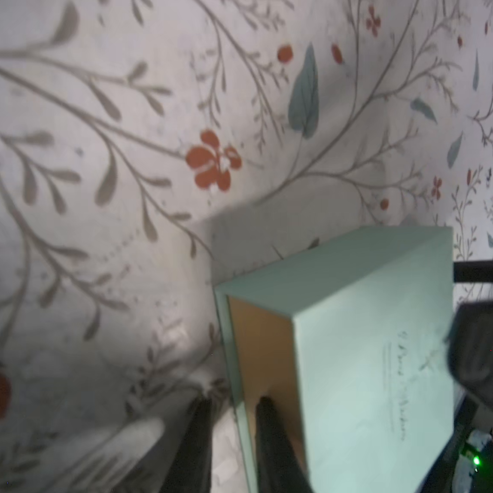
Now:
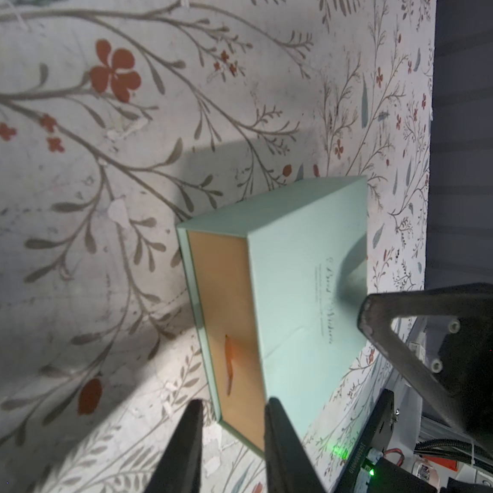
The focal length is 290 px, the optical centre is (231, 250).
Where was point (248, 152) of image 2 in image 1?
[207, 24]
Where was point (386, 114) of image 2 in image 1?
out of view
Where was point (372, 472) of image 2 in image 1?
[477, 461]
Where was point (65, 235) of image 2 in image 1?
out of view
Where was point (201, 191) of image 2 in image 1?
[129, 88]
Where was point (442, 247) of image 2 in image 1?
out of view
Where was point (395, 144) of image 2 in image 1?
[471, 14]
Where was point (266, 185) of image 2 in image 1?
[250, 78]
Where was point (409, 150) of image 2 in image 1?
out of view
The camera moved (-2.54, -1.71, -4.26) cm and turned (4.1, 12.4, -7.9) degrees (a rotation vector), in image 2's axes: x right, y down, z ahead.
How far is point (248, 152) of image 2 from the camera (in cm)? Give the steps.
Same point in image 1: (207, 24)
Lens distortion: small, but non-square pixels can throw off triangulation
Depth: about 13.1 cm
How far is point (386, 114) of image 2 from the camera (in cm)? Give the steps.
Same point in image 1: out of view, so can't triangulate
Depth: about 24.8 cm
